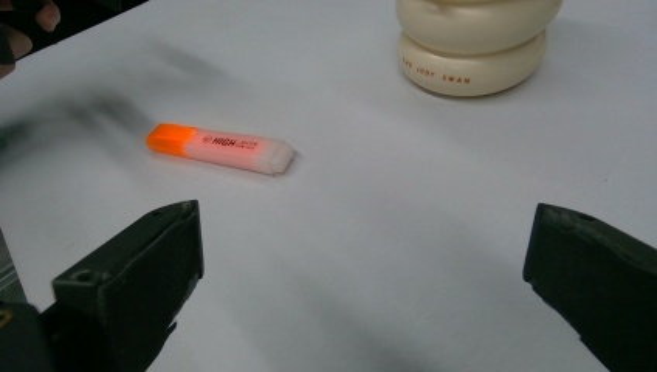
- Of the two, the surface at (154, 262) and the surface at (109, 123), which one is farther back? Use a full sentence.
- Of the two, the surface at (154, 262) and the surface at (109, 123), the farther is the surface at (109, 123).
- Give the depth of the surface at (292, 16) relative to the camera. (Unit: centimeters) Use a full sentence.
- In this image, the depth of the surface at (292, 16) is roughly 37.5 centimeters.
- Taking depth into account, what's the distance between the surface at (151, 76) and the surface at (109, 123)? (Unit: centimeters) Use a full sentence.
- The surface at (109, 123) lies at a distance from the surface at (151, 76) of about 7.2 centimeters.
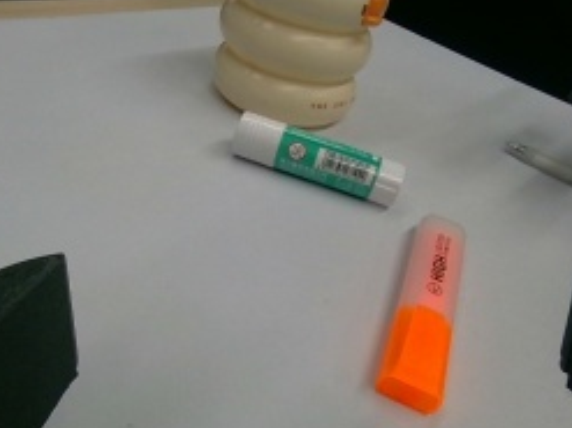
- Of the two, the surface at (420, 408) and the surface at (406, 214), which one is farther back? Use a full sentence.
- Of the two, the surface at (420, 408) and the surface at (406, 214), the farther is the surface at (406, 214).
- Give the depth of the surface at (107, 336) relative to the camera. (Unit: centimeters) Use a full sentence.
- In this image, the depth of the surface at (107, 336) is roughly 18.1 centimeters.
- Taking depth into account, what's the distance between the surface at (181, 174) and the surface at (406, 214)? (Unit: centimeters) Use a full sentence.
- The surface at (406, 214) lies at a distance from the surface at (181, 174) of about 13.1 centimeters.
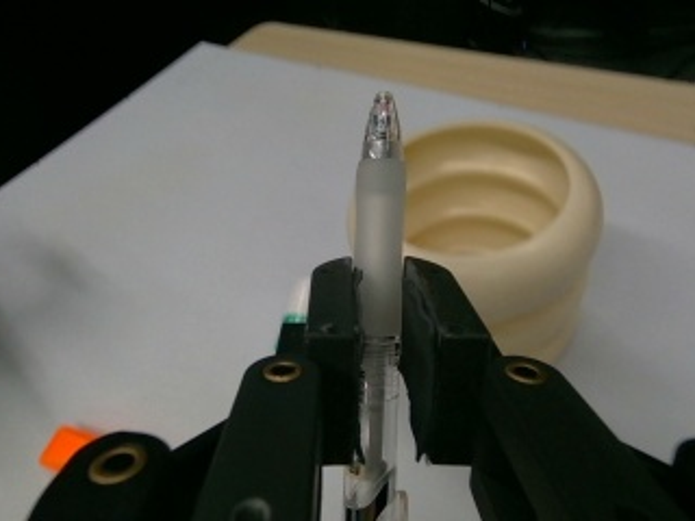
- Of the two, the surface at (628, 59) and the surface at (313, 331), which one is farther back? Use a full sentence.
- Of the two, the surface at (628, 59) and the surface at (313, 331), the farther is the surface at (628, 59).
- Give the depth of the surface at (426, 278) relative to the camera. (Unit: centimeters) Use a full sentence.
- In this image, the depth of the surface at (426, 278) is roughly 8.7 centimeters.
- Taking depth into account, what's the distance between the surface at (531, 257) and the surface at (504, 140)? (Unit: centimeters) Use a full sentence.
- The surface at (504, 140) lies at a distance from the surface at (531, 257) of about 7.3 centimeters.
